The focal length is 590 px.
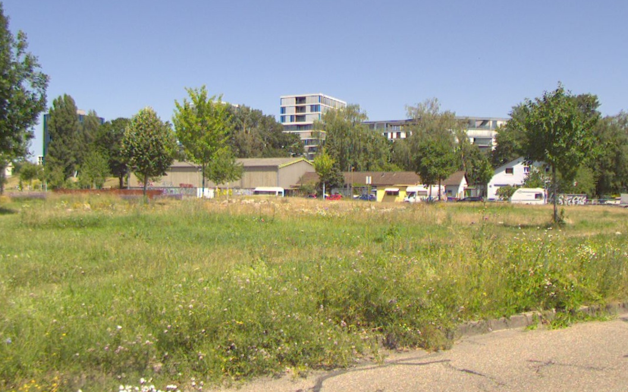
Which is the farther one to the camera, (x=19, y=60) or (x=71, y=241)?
(x=19, y=60)

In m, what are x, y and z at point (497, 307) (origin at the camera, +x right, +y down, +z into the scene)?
(2.19, 1.29, 7.14)

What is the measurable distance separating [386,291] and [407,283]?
408 mm

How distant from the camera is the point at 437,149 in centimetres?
4967

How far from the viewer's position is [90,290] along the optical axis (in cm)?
678

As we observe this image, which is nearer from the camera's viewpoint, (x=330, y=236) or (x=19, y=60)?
(x=330, y=236)

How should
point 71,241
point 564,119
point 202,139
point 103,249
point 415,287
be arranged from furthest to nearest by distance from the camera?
point 202,139
point 564,119
point 71,241
point 103,249
point 415,287

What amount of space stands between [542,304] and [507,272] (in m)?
0.56

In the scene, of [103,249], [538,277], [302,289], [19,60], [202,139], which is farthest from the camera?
[202,139]

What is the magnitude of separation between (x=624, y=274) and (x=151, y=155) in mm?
42166

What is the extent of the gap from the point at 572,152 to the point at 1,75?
23.2 m

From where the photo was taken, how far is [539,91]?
74.9ft

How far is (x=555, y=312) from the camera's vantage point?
740 centimetres

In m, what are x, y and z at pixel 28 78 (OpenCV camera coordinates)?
(-13.03, -5.17, 26.08)

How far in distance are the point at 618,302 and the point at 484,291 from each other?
2.45m

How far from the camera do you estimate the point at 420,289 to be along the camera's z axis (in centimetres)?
668

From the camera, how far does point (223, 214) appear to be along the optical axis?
20814 millimetres

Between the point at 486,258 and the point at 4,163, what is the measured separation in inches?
2002

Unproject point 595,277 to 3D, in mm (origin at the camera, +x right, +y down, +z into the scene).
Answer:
(3941, 1100, 8421)

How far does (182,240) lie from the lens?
13008 mm

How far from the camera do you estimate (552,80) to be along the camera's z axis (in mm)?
23205

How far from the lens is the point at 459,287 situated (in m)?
7.16

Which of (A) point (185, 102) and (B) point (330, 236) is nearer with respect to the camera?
(B) point (330, 236)
